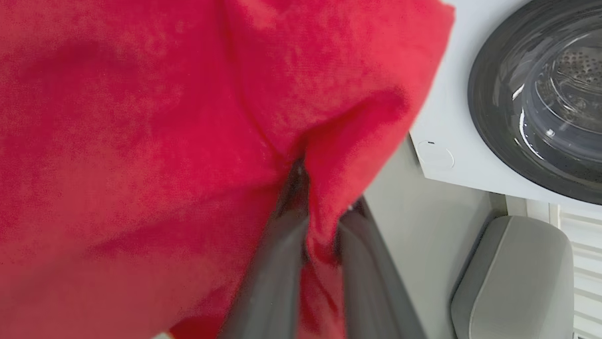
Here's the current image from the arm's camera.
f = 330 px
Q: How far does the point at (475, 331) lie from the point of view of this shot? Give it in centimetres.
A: 107.0
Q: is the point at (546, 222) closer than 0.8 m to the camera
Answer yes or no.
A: no
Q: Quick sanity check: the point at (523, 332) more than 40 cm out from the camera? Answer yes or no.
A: yes
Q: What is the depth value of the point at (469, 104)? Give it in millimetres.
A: 681
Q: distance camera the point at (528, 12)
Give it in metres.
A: 0.509
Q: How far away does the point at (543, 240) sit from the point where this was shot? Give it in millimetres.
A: 1177
